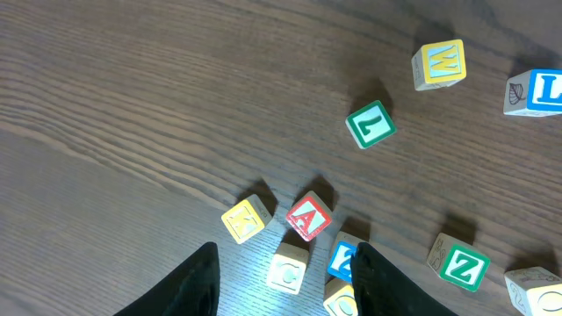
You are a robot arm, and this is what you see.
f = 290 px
The sideways and vertical offset from the gripper's axis to the wooden cube located at [287, 268] is 0.4 cm right and 12.0 cm down.
The sideways and vertical offset from the gripper's axis to the block located at [459, 263] is 13.8 cm right and 9.8 cm down.
Measured at the fingertips, my distance to the yellow-faced cube located at [247, 219] is 15.8 cm.
